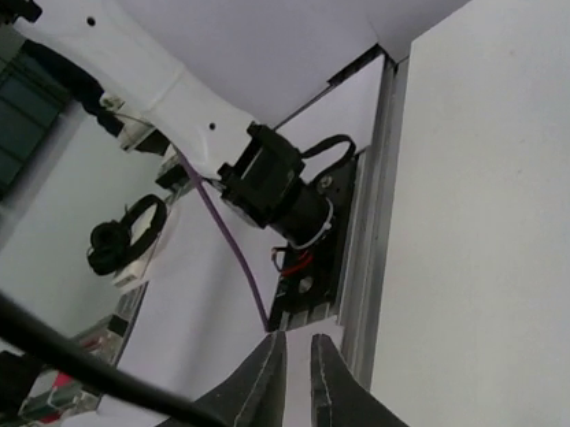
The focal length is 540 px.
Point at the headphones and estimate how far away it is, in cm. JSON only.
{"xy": [111, 252], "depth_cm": 89.9}
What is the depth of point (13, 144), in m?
2.003
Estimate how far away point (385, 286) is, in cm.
47.9
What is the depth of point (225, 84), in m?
0.838
